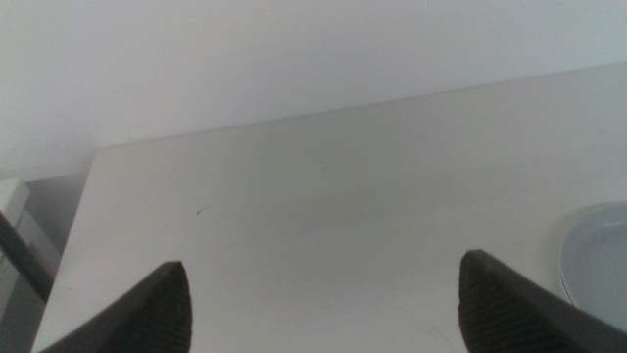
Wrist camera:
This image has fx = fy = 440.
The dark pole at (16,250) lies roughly 394 mm from the fingertips.
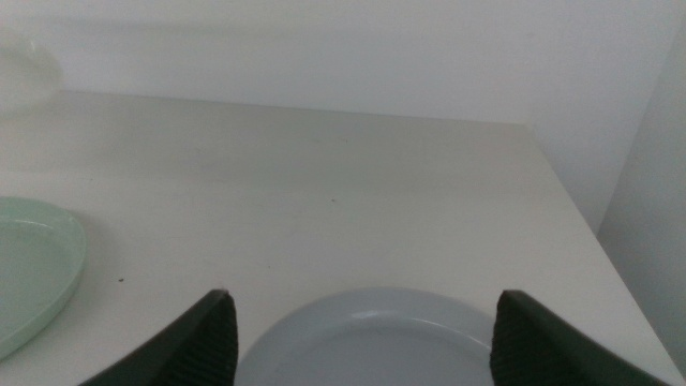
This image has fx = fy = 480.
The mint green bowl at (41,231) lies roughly 367 mm from the fingertips.
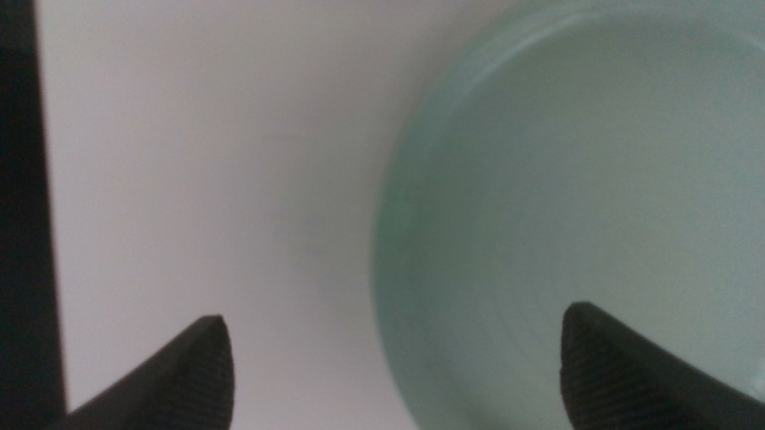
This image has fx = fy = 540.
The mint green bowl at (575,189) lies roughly 96 mm from the fingertips.
